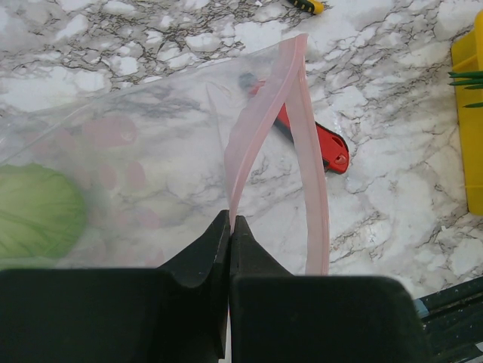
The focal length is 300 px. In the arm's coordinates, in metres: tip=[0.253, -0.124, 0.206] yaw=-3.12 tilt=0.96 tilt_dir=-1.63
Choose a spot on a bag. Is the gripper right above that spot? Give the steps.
Bag: at (158, 155)
Where the gripper would land: (218, 215)
Error right in the image ≈ -0.068 m
Error up in the image ≈ 0.067 m
Image right, in the arm's axes = (cos(yaw), sin(yaw)) = (cos(-3.12), sin(-3.12)) = (-1.000, -0.022)
Image up, in the arm's axes = (-sin(yaw), cos(yaw)) = (0.022, -1.000)
Move = error right × image right + error up × image up = -0.068 × (-1.000, -0.022) + 0.067 × (0.022, -1.000) = (0.069, -0.066) m
New position = tip + move = (0.253, -0.124) + (0.069, -0.066) = (0.322, -0.190) m
Length of the move = √(0.069² + (-0.066)²) = 0.095 m
Lined up (within 0.02 m)? 0.095 ≥ 0.02, so no
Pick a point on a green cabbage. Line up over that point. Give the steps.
Green cabbage: at (42, 207)
Where the gripper would land: (218, 215)
Error right in the image ≈ -0.152 m
Error up in the image ≈ 0.009 m
Image right, in the arm's axes = (cos(yaw), sin(yaw)) = (cos(-3.12), sin(-3.12)) = (-1.000, -0.022)
Image up, in the arm's axes = (-sin(yaw), cos(yaw)) = (0.022, -1.000)
Move = error right × image right + error up × image up = -0.152 × (-1.000, -0.022) + 0.009 × (0.022, -1.000) = (0.152, -0.006) m
New position = tip + move = (0.253, -0.124) + (0.152, -0.006) = (0.405, -0.130) m
Length of the move = √(0.152² + (-0.006)²) = 0.152 m
Lined up already (within 0.02 m)? 0.152 ≥ 0.02, so no
